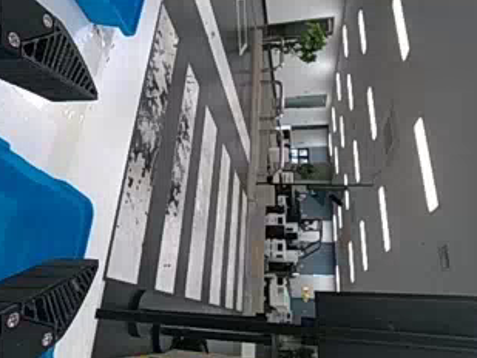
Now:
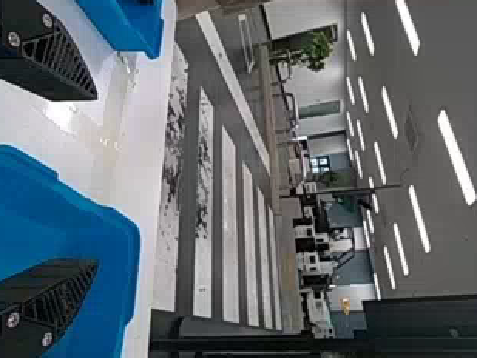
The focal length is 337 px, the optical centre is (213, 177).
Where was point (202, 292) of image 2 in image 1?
[167, 268]
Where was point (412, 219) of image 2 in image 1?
[378, 219]
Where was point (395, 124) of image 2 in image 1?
[375, 125]
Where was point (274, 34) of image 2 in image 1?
[270, 19]
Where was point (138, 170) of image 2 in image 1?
[103, 145]
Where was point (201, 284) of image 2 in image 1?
[166, 260]
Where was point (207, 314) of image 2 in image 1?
[169, 289]
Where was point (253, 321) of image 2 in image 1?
[215, 300]
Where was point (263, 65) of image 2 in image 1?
[255, 49]
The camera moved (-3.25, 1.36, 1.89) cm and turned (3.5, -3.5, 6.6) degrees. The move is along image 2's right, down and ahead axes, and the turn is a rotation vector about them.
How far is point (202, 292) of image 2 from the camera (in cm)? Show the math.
Match in image 1: (167, 268)
Lens distortion: small
Without the rotation = (167, 268) rotated by (-3.5, 3.5, -6.6) degrees = (199, 293)
Parallax in x = 199 - 202 = -3 px, too small to triangulate
Depth by eye ≈ 282.7 cm
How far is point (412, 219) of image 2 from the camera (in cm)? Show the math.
Match in image 1: (378, 219)
Lens distortion: small
Without the rotation = (378, 219) rotated by (-3.5, 3.5, -6.6) degrees = (411, 220)
Parallax in x = 411 - 412 = -1 px, too small to triangulate
Depth by eye ≈ 673.6 cm
